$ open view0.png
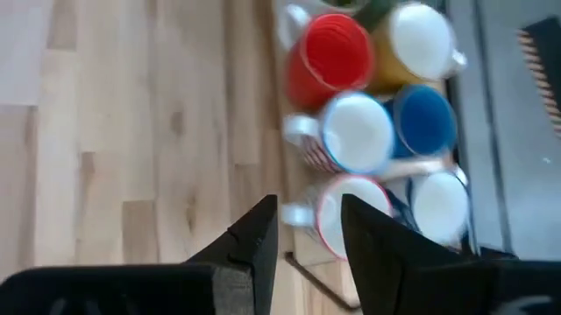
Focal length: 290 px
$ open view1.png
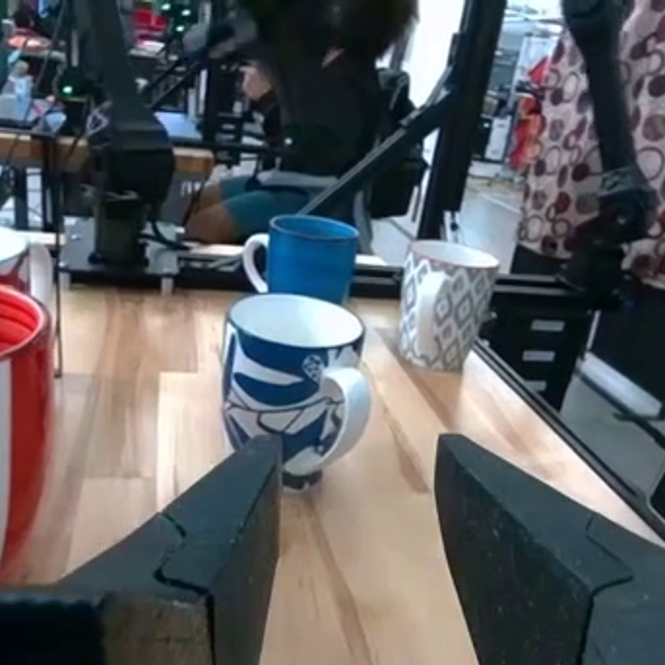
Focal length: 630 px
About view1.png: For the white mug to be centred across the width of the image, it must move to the left.
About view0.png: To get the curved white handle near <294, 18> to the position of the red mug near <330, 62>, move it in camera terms 4.0 cm right, 4.1 cm down and 1.8 cm forward.
